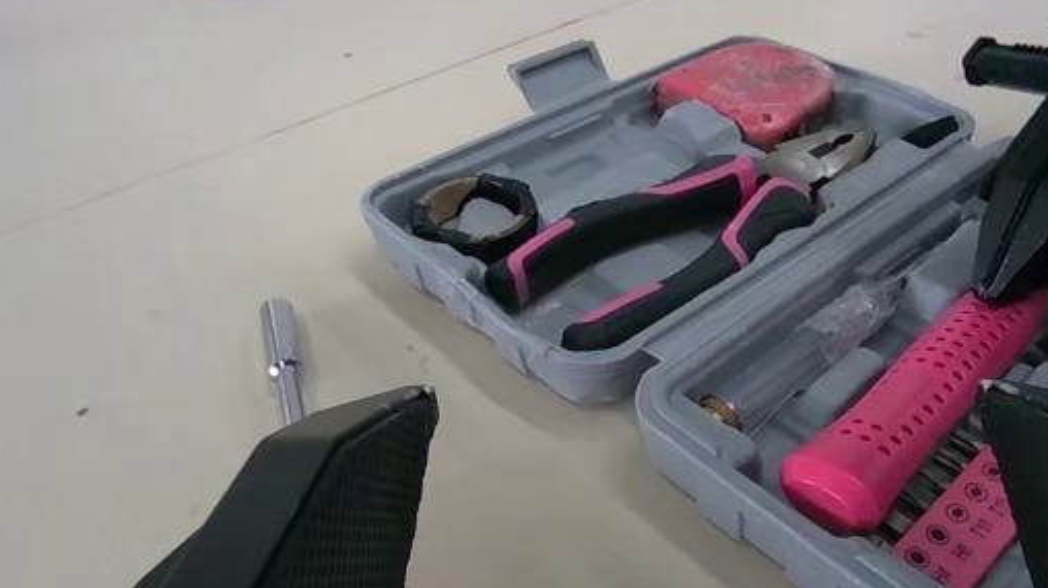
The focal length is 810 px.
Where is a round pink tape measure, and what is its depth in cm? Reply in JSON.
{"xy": [741, 85], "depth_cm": 32.6}
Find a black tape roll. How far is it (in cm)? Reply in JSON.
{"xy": [430, 219], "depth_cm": 26.8}
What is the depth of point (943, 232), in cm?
25.6
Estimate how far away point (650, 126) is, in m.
0.320
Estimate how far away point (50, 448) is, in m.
0.211
